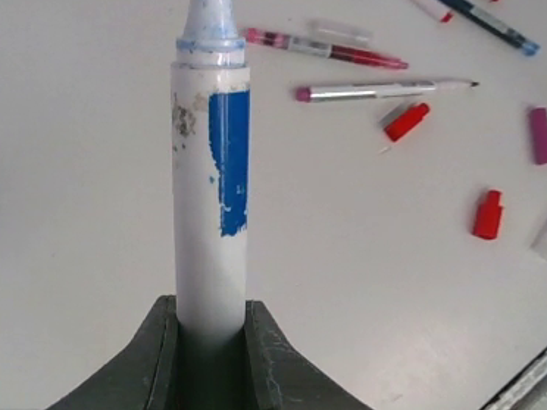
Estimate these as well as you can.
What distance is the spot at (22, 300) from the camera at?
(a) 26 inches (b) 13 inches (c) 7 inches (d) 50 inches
(b) 13 inches
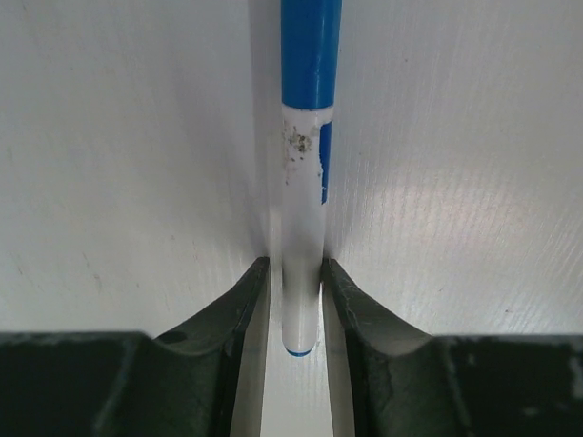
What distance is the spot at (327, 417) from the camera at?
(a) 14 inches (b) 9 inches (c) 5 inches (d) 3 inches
(b) 9 inches
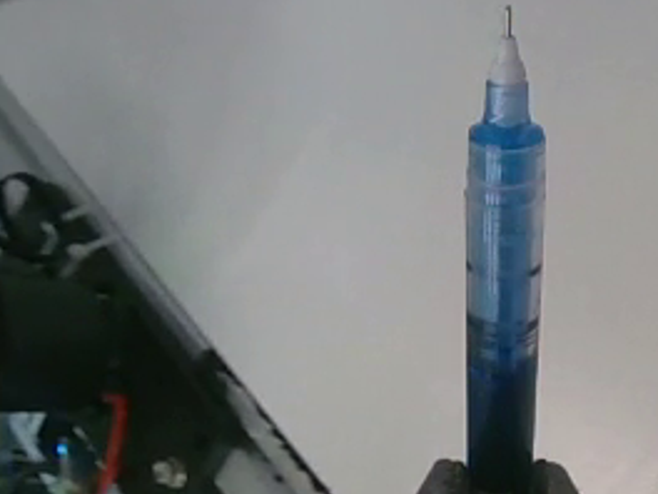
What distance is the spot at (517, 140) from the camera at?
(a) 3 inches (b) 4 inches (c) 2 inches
(b) 4 inches
